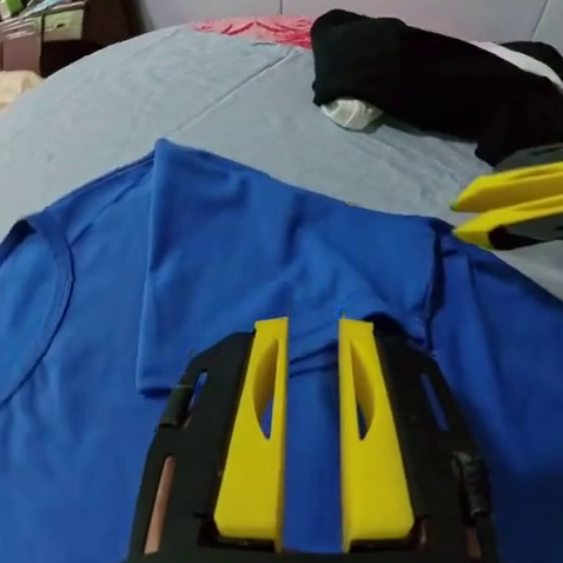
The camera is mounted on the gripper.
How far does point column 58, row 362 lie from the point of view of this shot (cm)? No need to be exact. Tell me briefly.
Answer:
20 centimeters, roughly.
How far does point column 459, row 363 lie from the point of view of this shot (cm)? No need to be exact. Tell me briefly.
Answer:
19 centimeters, roughly.
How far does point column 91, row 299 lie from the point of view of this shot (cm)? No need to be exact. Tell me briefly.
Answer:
23 centimeters, roughly.
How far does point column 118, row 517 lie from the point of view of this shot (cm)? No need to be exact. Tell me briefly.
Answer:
15 centimeters, roughly.
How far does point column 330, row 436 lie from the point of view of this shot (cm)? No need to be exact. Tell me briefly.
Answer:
18 centimeters, roughly.
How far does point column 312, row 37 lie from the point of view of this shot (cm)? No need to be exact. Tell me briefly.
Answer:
37 centimeters, roughly.
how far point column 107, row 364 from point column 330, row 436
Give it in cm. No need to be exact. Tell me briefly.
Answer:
It comes to 15 centimeters.
